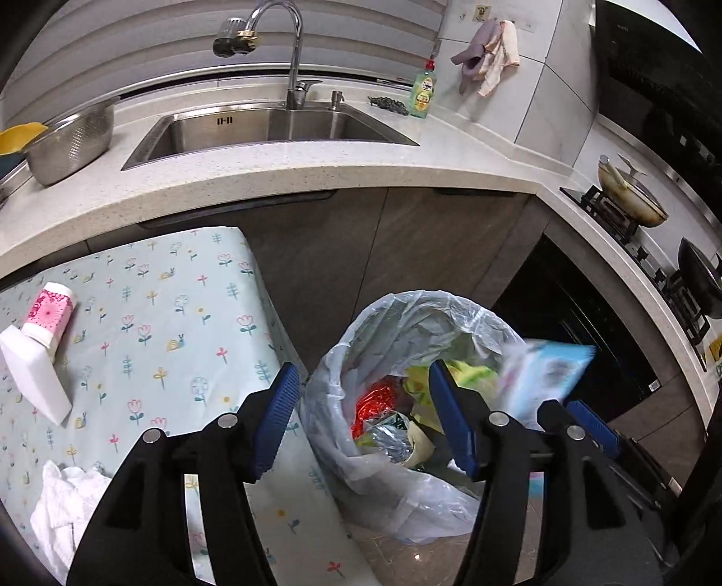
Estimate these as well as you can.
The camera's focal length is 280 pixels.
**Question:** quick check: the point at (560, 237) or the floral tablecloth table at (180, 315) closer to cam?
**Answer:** That would be the floral tablecloth table at (180, 315).

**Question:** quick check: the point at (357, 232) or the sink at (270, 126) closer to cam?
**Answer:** That would be the point at (357, 232).

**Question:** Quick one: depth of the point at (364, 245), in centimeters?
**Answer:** Its depth is about 53.8 centimeters.

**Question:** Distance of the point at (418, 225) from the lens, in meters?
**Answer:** Maybe 0.563 meters.

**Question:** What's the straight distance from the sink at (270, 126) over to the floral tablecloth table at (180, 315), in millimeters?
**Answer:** 675 millimeters

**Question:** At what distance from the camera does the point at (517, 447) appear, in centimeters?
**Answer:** Its depth is about 6.2 centimeters.

